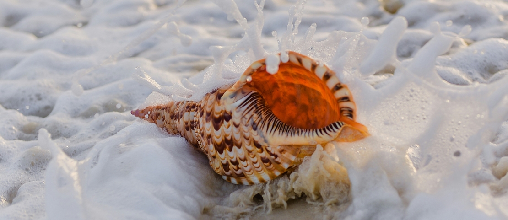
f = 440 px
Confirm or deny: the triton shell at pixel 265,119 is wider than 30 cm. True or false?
False
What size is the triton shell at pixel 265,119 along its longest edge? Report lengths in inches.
Maybe 9.1 in.
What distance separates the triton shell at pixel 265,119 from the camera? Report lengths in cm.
Its depth is about 45.4 cm.
